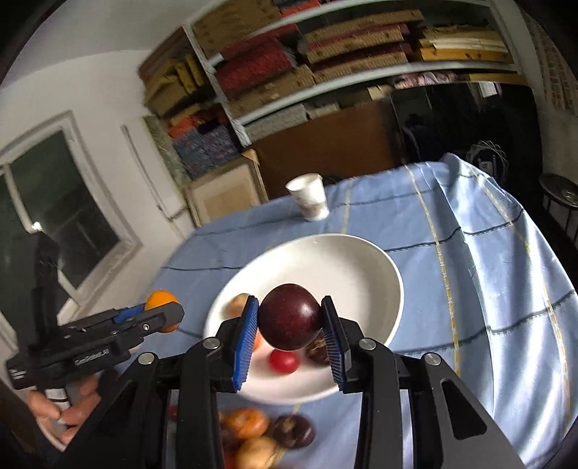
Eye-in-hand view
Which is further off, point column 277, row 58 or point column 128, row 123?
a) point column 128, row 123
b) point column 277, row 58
a) point column 128, row 123
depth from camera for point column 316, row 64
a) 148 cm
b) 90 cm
b) 90 cm
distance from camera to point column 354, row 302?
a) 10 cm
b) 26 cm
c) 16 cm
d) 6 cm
b) 26 cm
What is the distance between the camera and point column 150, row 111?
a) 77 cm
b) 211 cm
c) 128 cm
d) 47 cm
c) 128 cm
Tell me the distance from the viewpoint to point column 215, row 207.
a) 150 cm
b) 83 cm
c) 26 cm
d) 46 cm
a) 150 cm
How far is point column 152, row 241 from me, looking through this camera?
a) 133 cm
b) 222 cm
a) 133 cm
